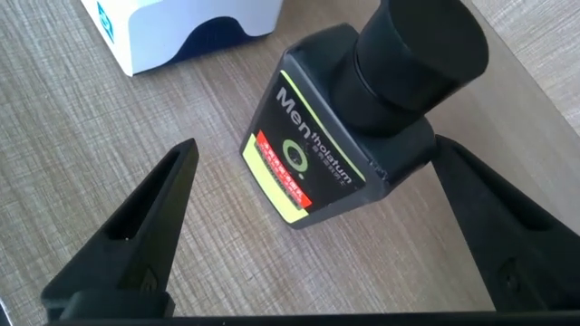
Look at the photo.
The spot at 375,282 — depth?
19 centimetres
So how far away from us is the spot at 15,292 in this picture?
13 centimetres
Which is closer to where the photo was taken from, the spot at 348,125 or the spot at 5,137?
The spot at 348,125
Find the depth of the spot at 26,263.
14 centimetres
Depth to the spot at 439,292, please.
20 centimetres
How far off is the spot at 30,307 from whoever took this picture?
13 centimetres
